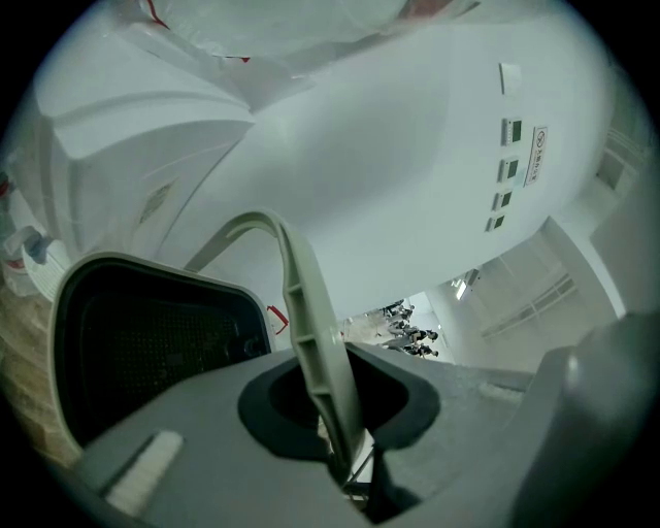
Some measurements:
**Question:** How far is it from the spot at [364, 145] over to the spot at [395, 145]? [metres] Tell me briefly.
**Answer:** I get 0.070 m.

**Question:** What depth does the camera see the spot at [434, 311] at? [metres] Tell me briefly.
**Answer:** Maybe 5.267 m.

**Question:** Give the depth of the spot at [391, 370] relative to the camera. [metres] Tell me briefly.
**Answer:** It's about 0.066 m away.

**Question:** Camera distance of the spot at [364, 145]? [metres] Tell me briefly.
**Answer:** Looks like 0.268 m.

